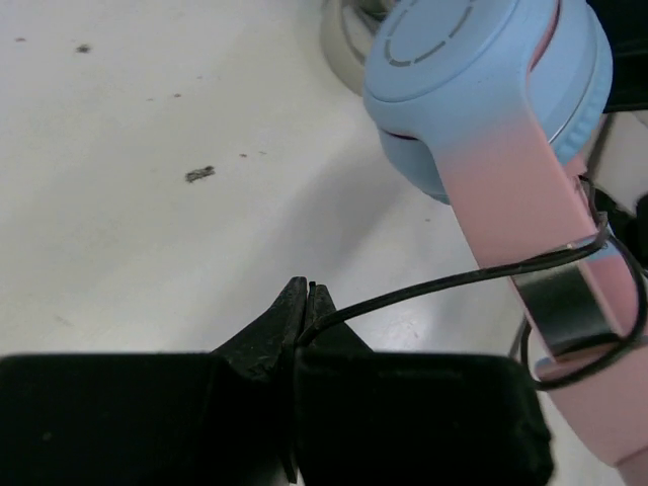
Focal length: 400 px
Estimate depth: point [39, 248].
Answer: ~329 millimeters
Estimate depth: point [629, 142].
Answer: ~627 millimeters
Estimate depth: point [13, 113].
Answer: ~351 millimeters
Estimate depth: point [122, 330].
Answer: ~332 millimeters
